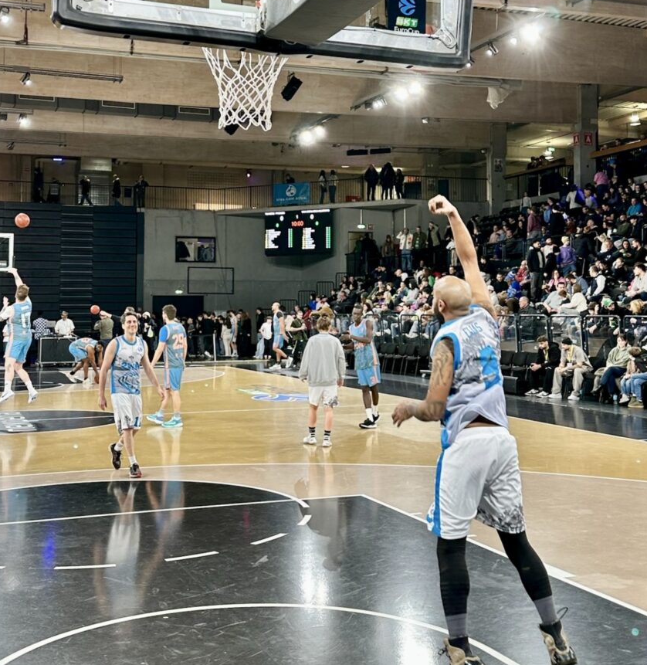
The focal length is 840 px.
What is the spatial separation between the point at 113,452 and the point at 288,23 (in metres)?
5.17

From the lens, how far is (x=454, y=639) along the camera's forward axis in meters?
3.89

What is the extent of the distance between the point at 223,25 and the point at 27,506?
4527 mm

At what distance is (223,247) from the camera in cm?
3603

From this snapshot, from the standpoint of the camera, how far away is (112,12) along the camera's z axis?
6127 mm

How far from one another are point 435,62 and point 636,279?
1220 centimetres

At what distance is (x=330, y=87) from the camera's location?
84.9 ft

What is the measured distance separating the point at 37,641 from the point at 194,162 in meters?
33.3

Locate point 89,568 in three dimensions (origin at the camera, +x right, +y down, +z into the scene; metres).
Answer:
(-1.60, 1.62, 5.73)

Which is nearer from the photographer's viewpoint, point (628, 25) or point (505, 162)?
point (628, 25)

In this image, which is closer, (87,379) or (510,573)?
(510,573)

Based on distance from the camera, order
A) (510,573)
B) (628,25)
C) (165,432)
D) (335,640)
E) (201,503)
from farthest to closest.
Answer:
(628,25)
(165,432)
(201,503)
(510,573)
(335,640)

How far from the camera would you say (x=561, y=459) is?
32.3 feet

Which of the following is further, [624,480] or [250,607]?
[624,480]

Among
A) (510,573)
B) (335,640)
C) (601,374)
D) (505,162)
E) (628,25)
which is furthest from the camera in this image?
(505,162)

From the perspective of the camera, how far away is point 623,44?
2253 centimetres

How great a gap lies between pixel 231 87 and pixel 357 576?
7.78 meters

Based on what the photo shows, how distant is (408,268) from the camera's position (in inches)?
1190

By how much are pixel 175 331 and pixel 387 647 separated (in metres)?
8.67

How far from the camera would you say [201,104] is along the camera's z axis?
2468 cm

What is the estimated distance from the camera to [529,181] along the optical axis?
33578 millimetres

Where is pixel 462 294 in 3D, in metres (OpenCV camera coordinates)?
(0.70, -0.19, 4.24)

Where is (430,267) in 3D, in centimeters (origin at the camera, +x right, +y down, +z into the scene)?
(375, -228, 2956)
